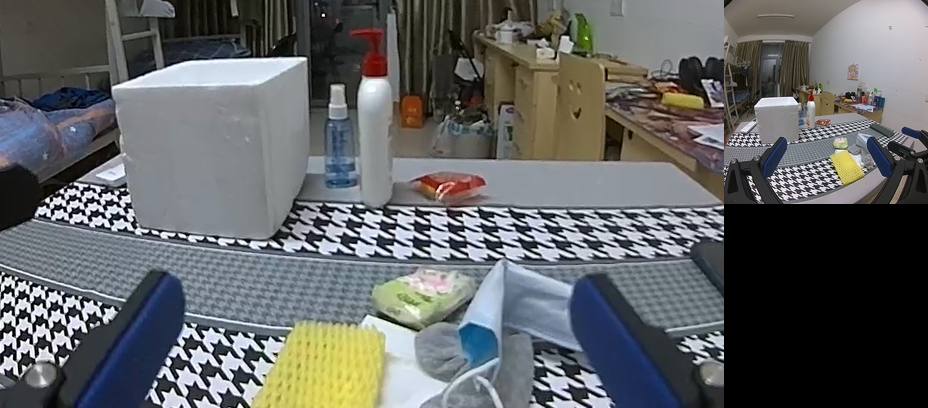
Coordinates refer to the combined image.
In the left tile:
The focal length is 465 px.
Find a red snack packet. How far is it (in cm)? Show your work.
Position in the image: (450, 188)
Opposite edges: (417, 186), (484, 186)
Size in the image = 484 − 417 = 67 px
Real size ≈ 8.0 cm
Distance from the camera = focal length × real size / size in the image = 465 × 8.0 / 67 = 55.5 cm
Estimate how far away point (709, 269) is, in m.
0.347
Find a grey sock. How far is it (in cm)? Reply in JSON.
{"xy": [469, 400], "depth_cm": 21.6}
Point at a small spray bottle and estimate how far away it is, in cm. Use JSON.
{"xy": [340, 139], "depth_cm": 58.1}
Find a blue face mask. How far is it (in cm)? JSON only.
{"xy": [518, 308], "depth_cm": 28.9}
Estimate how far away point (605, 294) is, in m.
0.094
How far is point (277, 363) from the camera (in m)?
0.263
